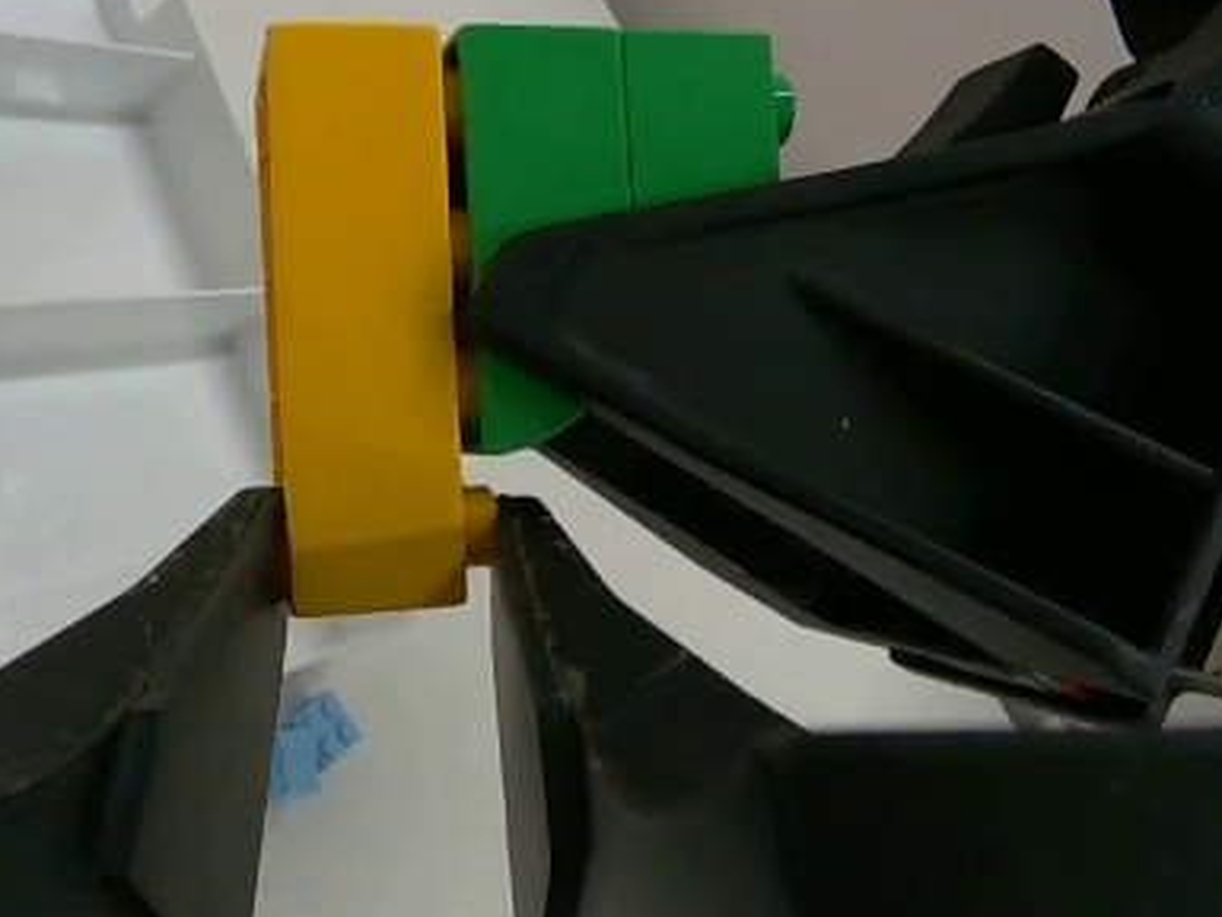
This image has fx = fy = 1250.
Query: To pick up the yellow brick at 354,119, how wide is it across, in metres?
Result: 0.019
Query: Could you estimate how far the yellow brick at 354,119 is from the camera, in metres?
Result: 0.133
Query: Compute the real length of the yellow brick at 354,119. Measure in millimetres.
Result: 62
